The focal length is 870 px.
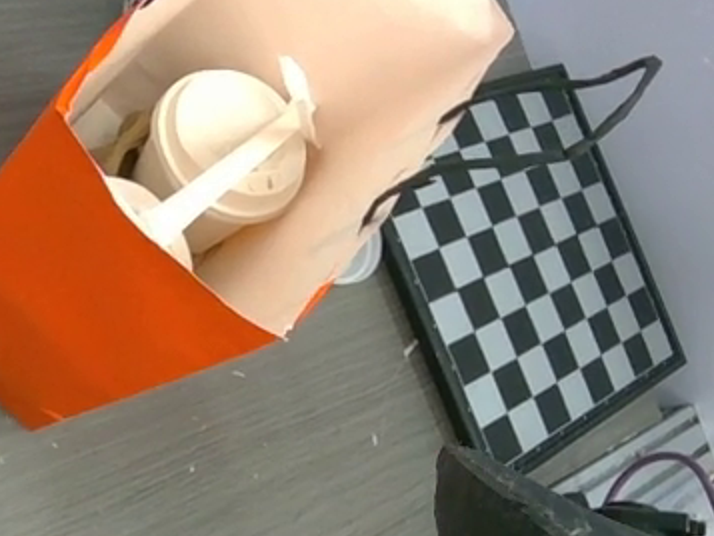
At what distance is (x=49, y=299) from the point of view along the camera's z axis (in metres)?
0.353

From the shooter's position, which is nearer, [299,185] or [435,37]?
[435,37]

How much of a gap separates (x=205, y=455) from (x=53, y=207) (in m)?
0.297

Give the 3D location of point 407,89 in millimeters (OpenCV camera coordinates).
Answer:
(23, -89, 458)

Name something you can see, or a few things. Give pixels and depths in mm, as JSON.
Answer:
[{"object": "bag", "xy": [87, 301], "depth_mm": 339}]

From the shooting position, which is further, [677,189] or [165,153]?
[677,189]

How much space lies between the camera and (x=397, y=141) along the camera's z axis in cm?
41.1

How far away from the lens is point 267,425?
1.953ft

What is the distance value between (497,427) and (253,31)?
382mm

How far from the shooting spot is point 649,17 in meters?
0.872

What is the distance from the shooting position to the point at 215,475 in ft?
1.828

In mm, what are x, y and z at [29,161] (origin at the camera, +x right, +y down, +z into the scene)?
(-113, -38, 290)

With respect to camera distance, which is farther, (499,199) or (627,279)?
(627,279)

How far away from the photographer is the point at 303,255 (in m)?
0.358

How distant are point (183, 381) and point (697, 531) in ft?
1.137

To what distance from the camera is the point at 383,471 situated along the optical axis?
65.0 cm

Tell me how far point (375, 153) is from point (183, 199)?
0.126m

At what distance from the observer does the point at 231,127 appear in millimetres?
469
